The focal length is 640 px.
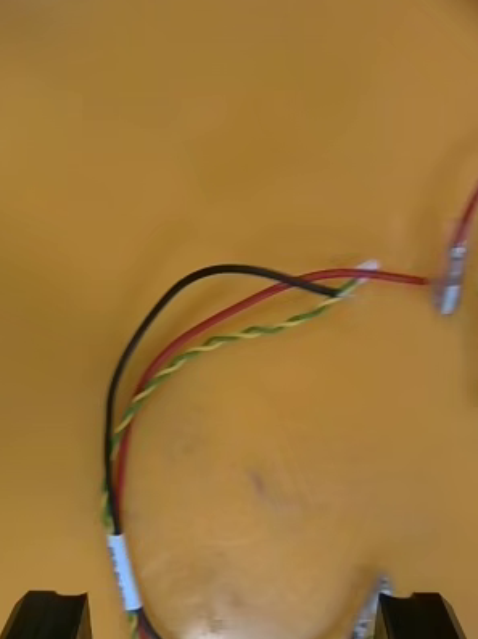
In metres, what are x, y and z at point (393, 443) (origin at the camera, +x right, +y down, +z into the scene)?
(0.039, 0.031, 0.162)

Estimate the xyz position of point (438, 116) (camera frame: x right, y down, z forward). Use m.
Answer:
(0.044, -0.045, 0.140)

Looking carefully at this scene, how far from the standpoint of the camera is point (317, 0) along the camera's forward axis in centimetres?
13.4

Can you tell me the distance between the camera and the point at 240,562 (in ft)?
0.565

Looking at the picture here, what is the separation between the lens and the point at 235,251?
0.488ft

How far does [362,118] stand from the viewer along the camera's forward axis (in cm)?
14.0

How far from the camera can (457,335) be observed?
0.154 m

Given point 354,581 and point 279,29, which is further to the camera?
point 354,581

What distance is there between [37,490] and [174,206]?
83 millimetres

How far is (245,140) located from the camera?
142 millimetres

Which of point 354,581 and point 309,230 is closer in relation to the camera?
point 309,230

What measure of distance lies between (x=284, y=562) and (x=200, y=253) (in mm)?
87

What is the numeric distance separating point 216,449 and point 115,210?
6.5 centimetres

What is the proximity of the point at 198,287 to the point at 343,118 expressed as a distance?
0.051 metres

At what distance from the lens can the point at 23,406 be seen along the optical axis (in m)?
0.160

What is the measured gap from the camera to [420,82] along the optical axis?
138mm

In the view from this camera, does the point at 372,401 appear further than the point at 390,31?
Yes

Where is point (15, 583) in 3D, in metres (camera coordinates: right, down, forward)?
(-0.062, 0.073, 0.175)

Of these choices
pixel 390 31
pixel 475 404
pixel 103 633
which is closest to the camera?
pixel 390 31

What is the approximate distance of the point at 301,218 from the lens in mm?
147

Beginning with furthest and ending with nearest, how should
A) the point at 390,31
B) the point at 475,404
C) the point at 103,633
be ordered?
1. the point at 103,633
2. the point at 475,404
3. the point at 390,31

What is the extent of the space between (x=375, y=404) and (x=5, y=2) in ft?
0.412
